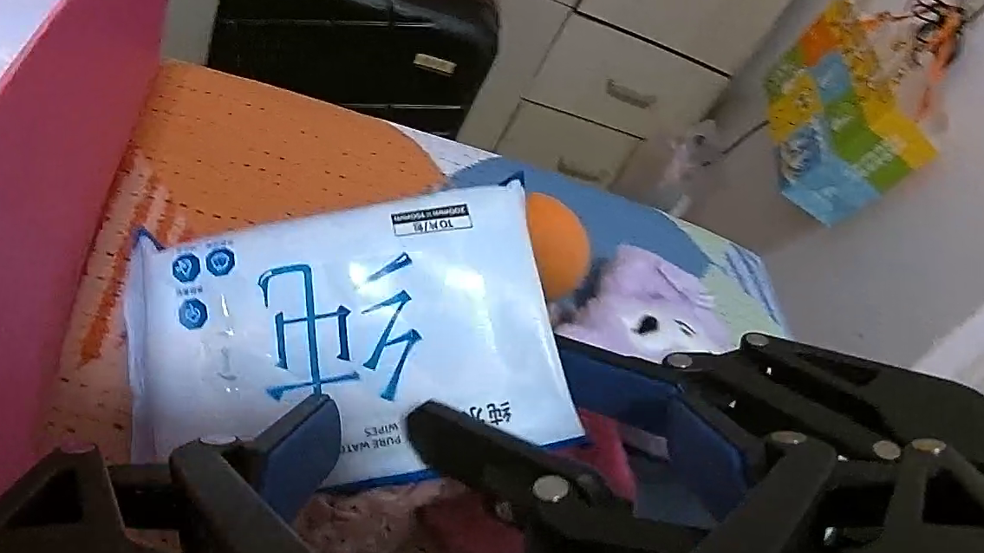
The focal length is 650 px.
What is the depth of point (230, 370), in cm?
15.2
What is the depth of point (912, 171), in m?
0.688
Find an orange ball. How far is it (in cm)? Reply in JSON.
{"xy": [561, 246], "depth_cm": 24.8}
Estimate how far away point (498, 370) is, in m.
0.164
